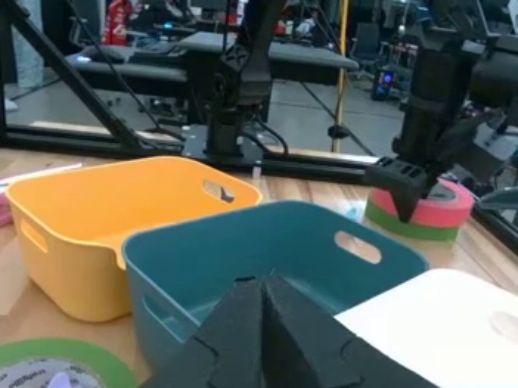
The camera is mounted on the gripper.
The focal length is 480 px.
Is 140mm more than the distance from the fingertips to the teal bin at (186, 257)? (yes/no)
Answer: no
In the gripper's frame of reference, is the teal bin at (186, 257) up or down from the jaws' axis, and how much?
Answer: down by 110mm
